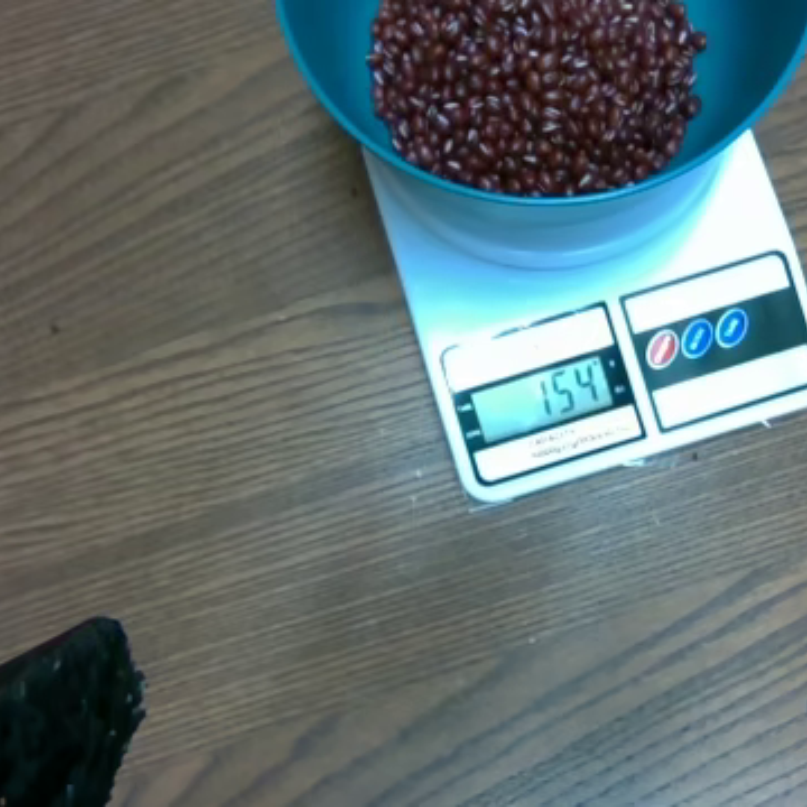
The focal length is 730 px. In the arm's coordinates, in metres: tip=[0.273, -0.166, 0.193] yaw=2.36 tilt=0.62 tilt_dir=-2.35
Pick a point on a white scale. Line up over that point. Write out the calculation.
White scale: at (613, 357)
Going straight down, the gripper lands at: (490, 569)
Gap right in the image ≈ 0.047 m
Gap up in the image ≈ 0.082 m
Image right, in the arm's axes = (cos(yaw), sin(yaw)) = (cos(2.36), sin(2.36)) = (-0.710, 0.704)
Image up, in the arm's axes = (-sin(yaw), cos(yaw)) = (-0.704, -0.710)
Move = gap right · image right + gap up · image up = 0.047 · (-0.710, 0.704) + 0.082 · (-0.704, -0.710) = (-0.091, -0.025) m
New position = tip + move = (0.273, -0.166) + (-0.091, -0.025) = (0.182, -0.191) m
Length of the move = √((-0.091)² + (-0.025)²) = 0.094 m
Lined up already (within 0.02 m)? 0.094 ≥ 0.02, so no
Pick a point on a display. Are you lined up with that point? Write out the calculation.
Display: at (559, 393)
Going straight down, the gripper lands at: (490, 569)
Gap right in the image ≈ 0.026 m
Gap up in the image ≈ 0.068 m
Image right, in the arm's axes = (cos(yaw), sin(yaw)) = (cos(2.36), sin(2.36)) = (-0.710, 0.704)
Image up, in the arm's axes = (-sin(yaw), cos(yaw)) = (-0.704, -0.710)
Move = gap right · image right + gap up · image up = 0.026 · (-0.710, 0.704) + 0.068 · (-0.704, -0.710) = (-0.066, -0.030) m
New position = tip + move = (0.273, -0.166) + (-0.066, -0.030) = (0.207, -0.196) m
Length of the move = √((-0.066)² + (-0.030)²) = 0.072 m
Lined up (within 0.02 m)? 0.072 ≥ 0.02, so no
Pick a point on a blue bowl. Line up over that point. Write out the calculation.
Blue bowl: at (335, 45)
Going straight down, the gripper lands at: (490, 569)
Gap right in the image ≈ -0.054 m
Gap up in the image ≈ 0.180 m
Image right, in the arm's axes = (cos(yaw), sin(yaw)) = (cos(2.36), sin(2.36)) = (-0.710, 0.704)
Image up, in the arm's axes = (-sin(yaw), cos(yaw)) = (-0.704, -0.710)
Move = gap right · image right + gap up · image up = -0.054 · (-0.710, 0.704) + 0.180 · (-0.704, -0.710) = (-0.088, -0.166) m
New position = tip + move = (0.273, -0.166) + (-0.088, -0.166) = (0.185, -0.332) m
Length of the move = √((-0.088)² + (-0.166)²) = 0.188 m
Lined up already (within 0.02 m)? 0.188 ≥ 0.02, so no
